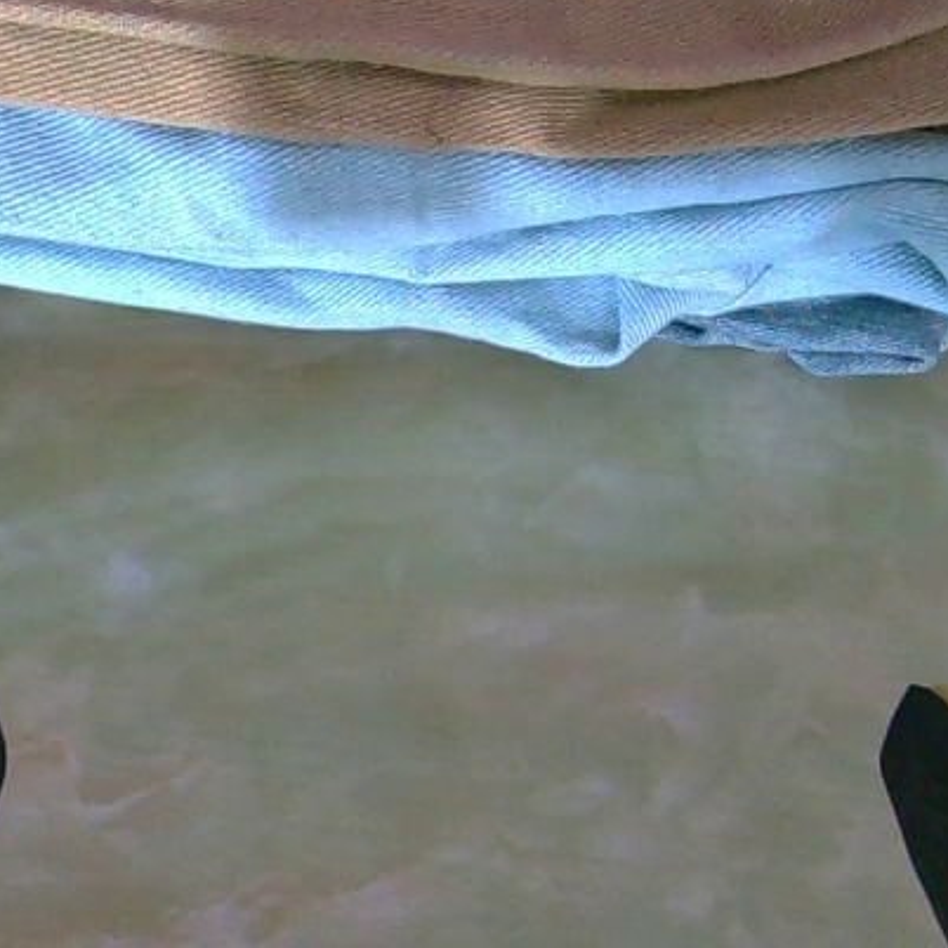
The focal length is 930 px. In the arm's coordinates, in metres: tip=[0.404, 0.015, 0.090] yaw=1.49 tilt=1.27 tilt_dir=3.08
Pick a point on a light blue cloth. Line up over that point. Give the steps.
Light blue cloth: pixel (840, 253)
Spot straight below the gripper: (469, 884)
Error right in the image ≈ 0.074 m
Error up in the image ≈ 0.097 m
Image right, in the arm's axes = (cos(yaw), sin(yaw)) = (cos(1.49), sin(1.49)) = (0.081, 0.997)
Image up, in the arm's axes = (-sin(yaw), cos(yaw)) = (-0.997, 0.081)
Move = error right × image right + error up × image up = 0.074 × (0.081, 0.997) + 0.097 × (-0.997, 0.081) = (-0.091, 0.082) m
New position = tip + move = (0.404, 0.015) + (-0.091, 0.082) = (0.313, 0.097) m
Distance to move = √((-0.091)² + 0.082²) = 0.122 m
Already lined up (within 0.02 m)? 0.122 ≥ 0.02, so no
